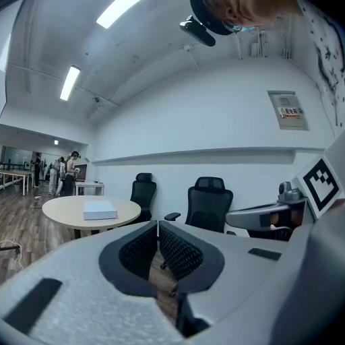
Q1. whats closer to the camera the spot at pixel x=103, y=90 or the round beige table at pixel x=69, y=215
A1. Looks like the round beige table at pixel x=69, y=215.

Q2. whats closer to the camera the spot at pixel x=205, y=134 or the spot at pixel x=154, y=104
A2. Looks like the spot at pixel x=205, y=134.

Q3. whats closer to the camera the spot at pixel x=80, y=151 or the spot at pixel x=163, y=207
A3. Looks like the spot at pixel x=163, y=207.

Q4. whats closer to the camera the spot at pixel x=194, y=90 or the spot at pixel x=165, y=101
A4. Looks like the spot at pixel x=194, y=90.

Q5. What is the Euclidean distance between the round beige table at pixel x=69, y=215 and the spot at pixel x=103, y=90 (m)?
A5. Around 3.09 m.

